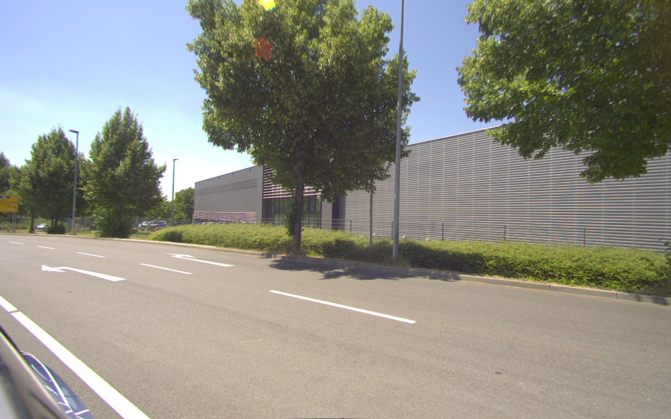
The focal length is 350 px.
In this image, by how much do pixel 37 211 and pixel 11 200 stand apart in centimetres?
348

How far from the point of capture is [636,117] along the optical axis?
23.6 feet

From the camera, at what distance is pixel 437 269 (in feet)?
40.8

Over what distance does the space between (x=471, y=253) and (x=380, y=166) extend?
4.38 meters

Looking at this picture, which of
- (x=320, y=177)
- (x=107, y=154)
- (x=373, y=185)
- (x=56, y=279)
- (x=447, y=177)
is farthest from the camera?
(x=447, y=177)

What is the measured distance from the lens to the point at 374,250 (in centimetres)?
1465

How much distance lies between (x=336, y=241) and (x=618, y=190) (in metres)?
14.3

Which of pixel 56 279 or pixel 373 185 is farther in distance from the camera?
pixel 373 185

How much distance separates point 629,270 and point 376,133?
774 centimetres

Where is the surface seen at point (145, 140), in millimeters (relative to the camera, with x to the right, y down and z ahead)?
(-13028, -4641, 24625)

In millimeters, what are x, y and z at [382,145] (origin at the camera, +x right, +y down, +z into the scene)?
(1526, -1801, 10202)

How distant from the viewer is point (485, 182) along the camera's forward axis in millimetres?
23360

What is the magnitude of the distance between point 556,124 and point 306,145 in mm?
7272

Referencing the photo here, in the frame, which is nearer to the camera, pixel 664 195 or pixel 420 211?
pixel 664 195

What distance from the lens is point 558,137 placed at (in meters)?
7.94

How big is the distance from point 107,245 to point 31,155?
2208cm

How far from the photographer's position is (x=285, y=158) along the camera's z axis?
14.1 meters

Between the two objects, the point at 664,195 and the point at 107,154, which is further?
the point at 107,154

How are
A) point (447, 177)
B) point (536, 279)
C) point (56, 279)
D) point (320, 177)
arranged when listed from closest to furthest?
point (56, 279)
point (536, 279)
point (320, 177)
point (447, 177)

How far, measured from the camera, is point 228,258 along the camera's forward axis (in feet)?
39.4

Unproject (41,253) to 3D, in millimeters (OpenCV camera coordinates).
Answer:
(-12081, 1847, 14568)

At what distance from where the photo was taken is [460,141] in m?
25.1

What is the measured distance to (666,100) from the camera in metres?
6.94
